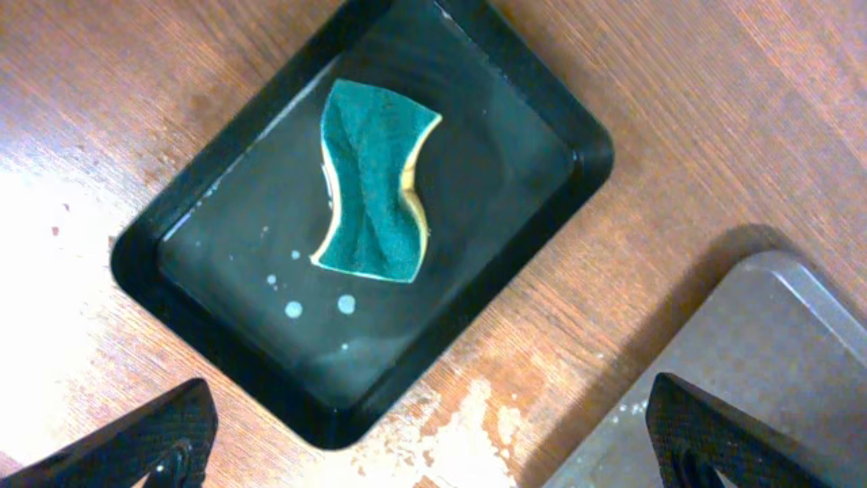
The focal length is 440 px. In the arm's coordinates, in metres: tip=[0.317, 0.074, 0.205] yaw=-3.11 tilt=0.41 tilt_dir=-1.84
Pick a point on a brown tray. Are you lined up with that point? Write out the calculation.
Brown tray: at (779, 366)
Spot straight below the gripper: (397, 279)
Offset right in the picture ~ 0.312 m
Offset up in the picture ~ -0.080 m
Picture right, in the arm's axes = (cos(yaw), sin(yaw)) = (cos(-3.11), sin(-3.11)) = (-1.000, -0.032)
Picture up, in the arm's axes = (-sin(yaw), cos(yaw)) = (0.032, -1.000)
Move = offset right * picture right + offset up * picture up = 0.312 * (-1.000, -0.032) + (-0.080) * (0.032, -1.000) = (-0.315, 0.070) m
Goal = tip + move = (0.317, 0.074) + (-0.315, 0.070) = (0.002, 0.144) m
Distance to move = sqrt((-0.315)**2 + 0.070**2) = 0.323 m
Lined up (within 0.02 m)? 0.323 >= 0.02, so no
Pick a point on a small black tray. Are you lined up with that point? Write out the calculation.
Small black tray: at (584, 149)
Spot straight below the gripper: (397, 279)
Offset right in the picture ~ 0.128 m
Offset up in the picture ~ 0.086 m
Picture right, in the arm's axes = (cos(yaw), sin(yaw)) = (cos(-3.11), sin(-3.11)) = (-1.000, -0.032)
Picture up, in the arm's axes = (-sin(yaw), cos(yaw)) = (0.032, -1.000)
Move = offset right * picture right + offset up * picture up = 0.128 * (-1.000, -0.032) + 0.086 * (0.032, -1.000) = (-0.125, -0.090) m
Goal = tip + move = (0.317, 0.074) + (-0.125, -0.090) = (0.192, -0.016) m
Distance to move = sqrt((-0.125)**2 + (-0.090)**2) = 0.154 m
Lined up (within 0.02 m)? 0.154 >= 0.02, so no
